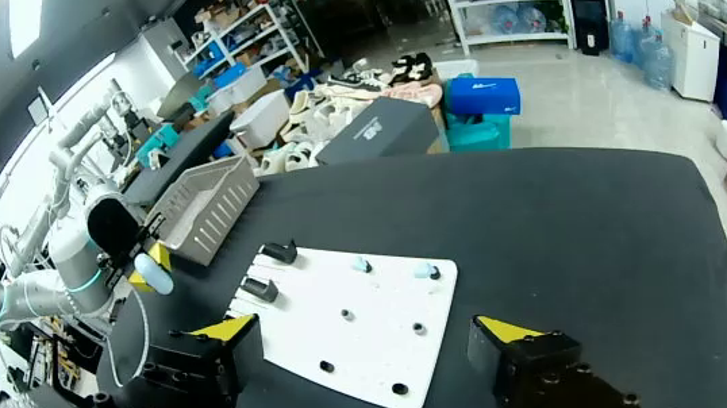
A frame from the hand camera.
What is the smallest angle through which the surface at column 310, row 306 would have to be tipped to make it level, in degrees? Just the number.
0
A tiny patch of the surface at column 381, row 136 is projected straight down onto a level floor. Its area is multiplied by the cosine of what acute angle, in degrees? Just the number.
7
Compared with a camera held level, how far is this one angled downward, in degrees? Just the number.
40
